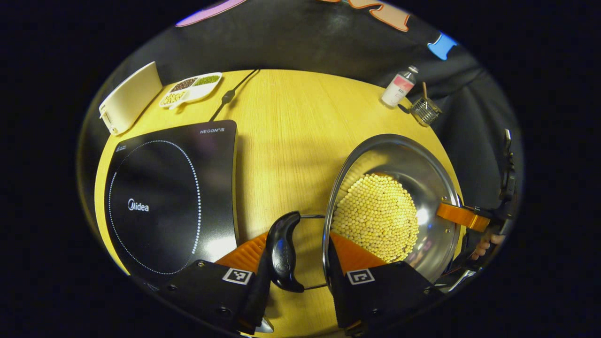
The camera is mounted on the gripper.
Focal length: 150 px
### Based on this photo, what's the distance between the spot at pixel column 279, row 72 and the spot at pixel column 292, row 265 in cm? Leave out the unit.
46.4

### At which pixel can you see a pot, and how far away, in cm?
column 394, row 207, 18.7 centimetres

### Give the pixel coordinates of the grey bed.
grey bed not visible

